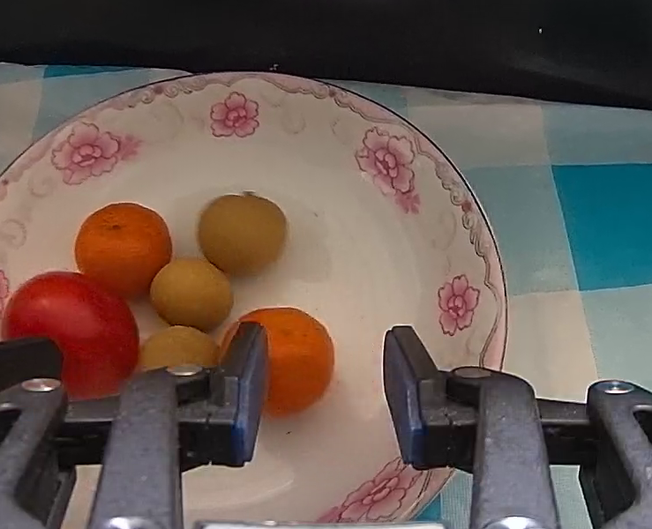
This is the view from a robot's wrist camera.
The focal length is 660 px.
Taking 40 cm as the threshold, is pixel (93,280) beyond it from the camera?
No
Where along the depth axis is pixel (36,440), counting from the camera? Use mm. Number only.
76
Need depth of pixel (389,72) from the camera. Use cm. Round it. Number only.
26
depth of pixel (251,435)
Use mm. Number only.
102
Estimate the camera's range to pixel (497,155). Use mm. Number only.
251
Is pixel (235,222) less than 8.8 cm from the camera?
No
